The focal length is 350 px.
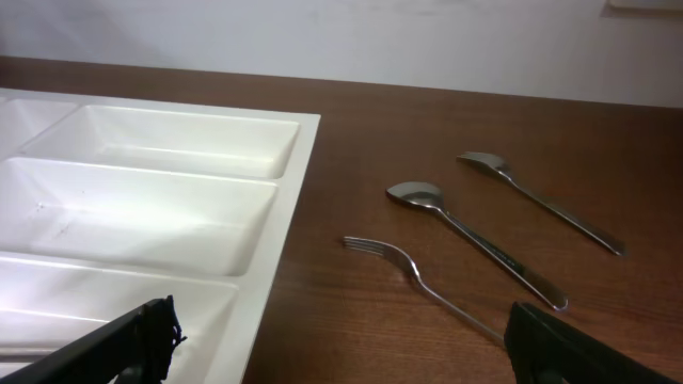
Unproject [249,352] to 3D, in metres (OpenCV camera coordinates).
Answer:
(-0.048, 0.087, 0.185)

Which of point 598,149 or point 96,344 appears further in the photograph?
point 598,149

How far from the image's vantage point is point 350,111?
0.508 meters

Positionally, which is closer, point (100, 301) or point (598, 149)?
point (100, 301)

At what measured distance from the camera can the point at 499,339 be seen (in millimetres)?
248

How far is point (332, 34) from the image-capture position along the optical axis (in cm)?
54.7

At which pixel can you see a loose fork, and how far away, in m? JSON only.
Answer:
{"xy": [416, 280], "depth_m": 0.285}

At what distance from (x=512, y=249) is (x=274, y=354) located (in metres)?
0.225

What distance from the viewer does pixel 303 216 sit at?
0.338 meters

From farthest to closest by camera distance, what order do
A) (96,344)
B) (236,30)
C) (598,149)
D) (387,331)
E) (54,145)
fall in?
1. (236,30)
2. (598,149)
3. (54,145)
4. (387,331)
5. (96,344)

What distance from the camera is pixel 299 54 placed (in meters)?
0.571

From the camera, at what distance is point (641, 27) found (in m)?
0.501

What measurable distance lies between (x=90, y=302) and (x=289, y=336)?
13.9 centimetres

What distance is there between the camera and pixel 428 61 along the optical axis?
560 mm

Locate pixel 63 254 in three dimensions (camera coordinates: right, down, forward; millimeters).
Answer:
(-232, 54, 289)

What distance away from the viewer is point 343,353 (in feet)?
0.777

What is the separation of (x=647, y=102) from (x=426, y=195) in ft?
1.625

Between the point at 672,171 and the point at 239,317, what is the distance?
52.6cm
